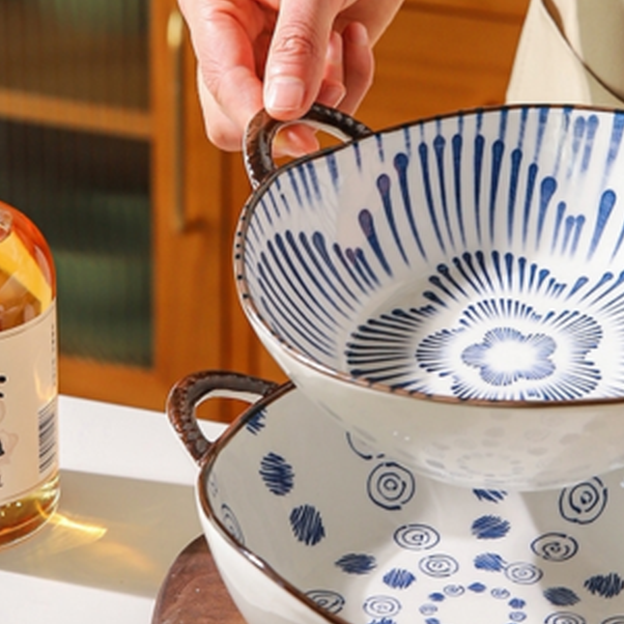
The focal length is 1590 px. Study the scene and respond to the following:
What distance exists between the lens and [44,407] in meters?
0.82

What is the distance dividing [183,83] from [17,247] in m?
1.13

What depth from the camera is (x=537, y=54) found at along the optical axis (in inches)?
44.6

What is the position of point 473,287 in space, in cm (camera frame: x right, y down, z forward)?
(8, -1, 83)

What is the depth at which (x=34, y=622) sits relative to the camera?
2.65 ft

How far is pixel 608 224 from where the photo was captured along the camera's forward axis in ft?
2.72

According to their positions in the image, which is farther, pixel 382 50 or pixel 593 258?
pixel 382 50

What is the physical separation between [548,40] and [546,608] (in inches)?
18.3

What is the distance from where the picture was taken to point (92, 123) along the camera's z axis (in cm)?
203

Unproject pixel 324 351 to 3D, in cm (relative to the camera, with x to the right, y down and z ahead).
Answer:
(1, 2, 75)

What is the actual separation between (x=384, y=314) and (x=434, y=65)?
3.45 feet

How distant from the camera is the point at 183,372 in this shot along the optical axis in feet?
6.83

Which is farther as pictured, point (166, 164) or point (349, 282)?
point (166, 164)

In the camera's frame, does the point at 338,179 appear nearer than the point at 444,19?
Yes

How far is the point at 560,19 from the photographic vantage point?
1121 millimetres

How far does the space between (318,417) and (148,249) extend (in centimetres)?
124

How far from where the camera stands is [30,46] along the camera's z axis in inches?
80.0

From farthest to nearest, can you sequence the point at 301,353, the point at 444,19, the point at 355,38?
the point at 444,19 → the point at 355,38 → the point at 301,353

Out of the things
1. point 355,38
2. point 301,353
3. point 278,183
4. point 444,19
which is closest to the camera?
point 301,353

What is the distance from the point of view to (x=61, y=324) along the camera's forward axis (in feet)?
7.05

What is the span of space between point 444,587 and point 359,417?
20cm

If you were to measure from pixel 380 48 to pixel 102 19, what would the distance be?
0.37m

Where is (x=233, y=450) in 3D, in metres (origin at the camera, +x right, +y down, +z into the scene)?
(-0.04, 0.07, 0.79)
